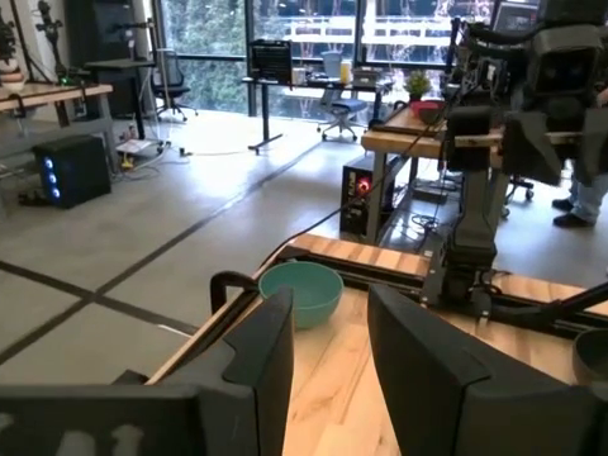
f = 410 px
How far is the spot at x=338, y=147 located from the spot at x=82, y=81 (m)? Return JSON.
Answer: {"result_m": 2.90}
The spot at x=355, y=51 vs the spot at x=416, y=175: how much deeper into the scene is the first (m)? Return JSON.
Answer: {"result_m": 1.70}
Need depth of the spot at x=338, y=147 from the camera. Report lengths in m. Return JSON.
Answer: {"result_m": 5.18}
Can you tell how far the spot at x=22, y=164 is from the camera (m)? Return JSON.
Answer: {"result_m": 3.32}
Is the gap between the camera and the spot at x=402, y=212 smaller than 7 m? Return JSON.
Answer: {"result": true}
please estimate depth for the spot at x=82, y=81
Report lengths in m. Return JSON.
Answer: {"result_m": 3.62}
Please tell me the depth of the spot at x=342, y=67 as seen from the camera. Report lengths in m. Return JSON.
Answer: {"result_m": 4.76}
